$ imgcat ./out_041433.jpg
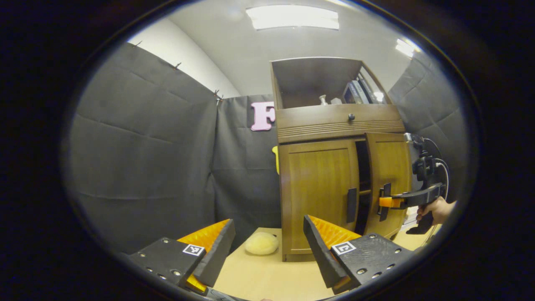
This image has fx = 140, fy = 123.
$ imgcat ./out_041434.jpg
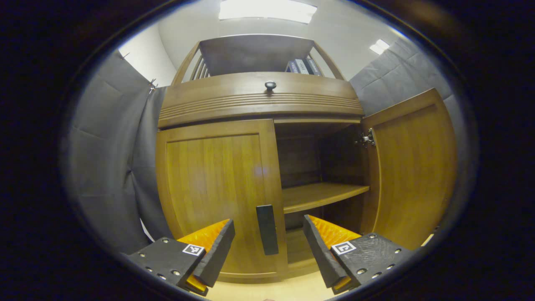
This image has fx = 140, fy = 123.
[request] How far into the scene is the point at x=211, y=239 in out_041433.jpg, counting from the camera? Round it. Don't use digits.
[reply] eight centimetres
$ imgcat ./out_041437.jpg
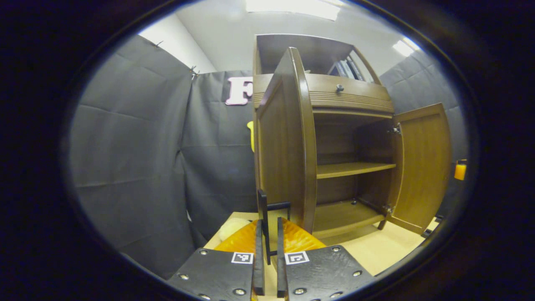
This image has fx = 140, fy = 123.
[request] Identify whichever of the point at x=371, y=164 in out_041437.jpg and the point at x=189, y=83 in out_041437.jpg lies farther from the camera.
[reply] the point at x=189, y=83 in out_041437.jpg
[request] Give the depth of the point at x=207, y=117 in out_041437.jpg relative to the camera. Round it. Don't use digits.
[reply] one hundred eleven centimetres
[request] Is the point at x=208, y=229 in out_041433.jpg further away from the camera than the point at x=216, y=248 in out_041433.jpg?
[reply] yep
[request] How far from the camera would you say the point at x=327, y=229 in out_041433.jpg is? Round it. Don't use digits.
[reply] nine centimetres
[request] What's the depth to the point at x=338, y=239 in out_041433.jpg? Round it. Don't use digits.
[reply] seven centimetres
